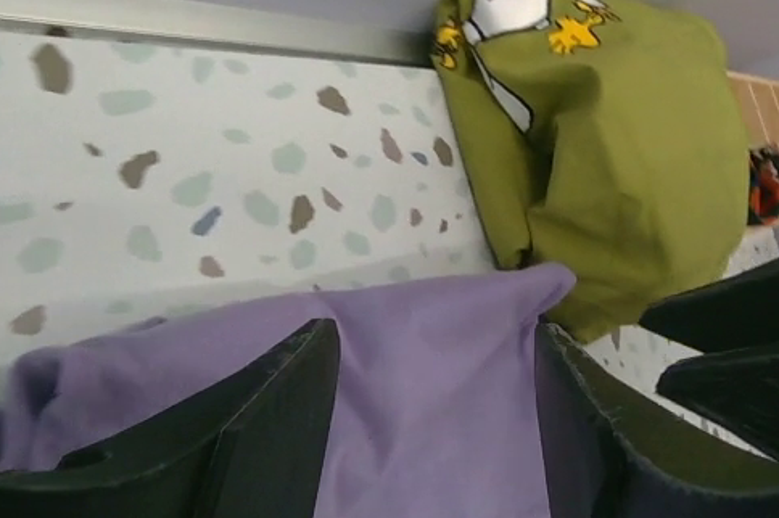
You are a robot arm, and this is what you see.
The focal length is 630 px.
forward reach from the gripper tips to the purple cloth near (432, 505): 0.7 inches.
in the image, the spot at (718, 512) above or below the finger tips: Below.
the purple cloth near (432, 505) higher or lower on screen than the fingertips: Lower.
